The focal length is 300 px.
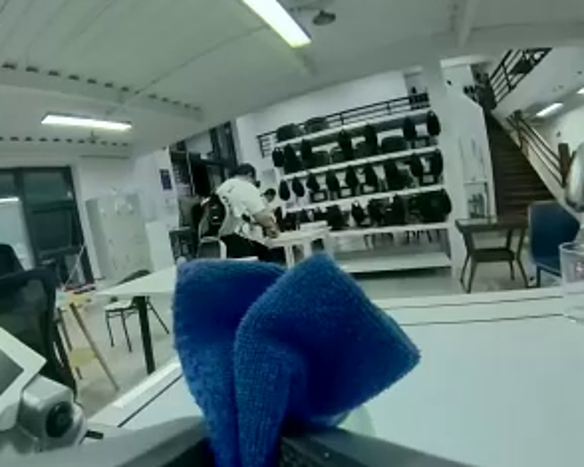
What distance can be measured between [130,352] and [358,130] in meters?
3.367

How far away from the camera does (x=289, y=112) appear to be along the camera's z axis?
6.589 meters

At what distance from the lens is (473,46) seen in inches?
127.18

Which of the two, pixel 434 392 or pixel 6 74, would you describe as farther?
pixel 6 74

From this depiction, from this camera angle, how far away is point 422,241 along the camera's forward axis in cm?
442.6

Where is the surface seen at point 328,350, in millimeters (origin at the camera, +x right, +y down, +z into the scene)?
(11, 34, 84)

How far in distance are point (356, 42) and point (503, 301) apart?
3.874 m

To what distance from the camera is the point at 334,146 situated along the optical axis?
3.665m

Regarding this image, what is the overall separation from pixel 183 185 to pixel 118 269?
202.2 cm

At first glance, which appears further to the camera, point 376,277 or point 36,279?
point 376,277

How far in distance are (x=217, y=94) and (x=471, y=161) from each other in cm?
455.6

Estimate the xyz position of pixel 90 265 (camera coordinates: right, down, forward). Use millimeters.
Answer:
(-3515, 492, 4508)

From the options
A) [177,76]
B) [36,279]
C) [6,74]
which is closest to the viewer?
[36,279]

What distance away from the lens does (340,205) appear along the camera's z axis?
3.654 meters

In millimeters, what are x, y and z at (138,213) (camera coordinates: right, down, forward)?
(-2776, -413, 5013)

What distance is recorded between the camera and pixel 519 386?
0.829 feet

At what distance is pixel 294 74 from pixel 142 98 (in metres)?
2.097

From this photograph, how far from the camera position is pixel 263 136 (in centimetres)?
620.0

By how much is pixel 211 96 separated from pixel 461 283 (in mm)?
4071

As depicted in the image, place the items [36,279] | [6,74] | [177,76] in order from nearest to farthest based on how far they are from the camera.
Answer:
[36,279]
[6,74]
[177,76]

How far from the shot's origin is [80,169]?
4.293m

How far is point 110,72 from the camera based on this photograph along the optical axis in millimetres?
2795

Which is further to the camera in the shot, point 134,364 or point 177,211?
point 177,211
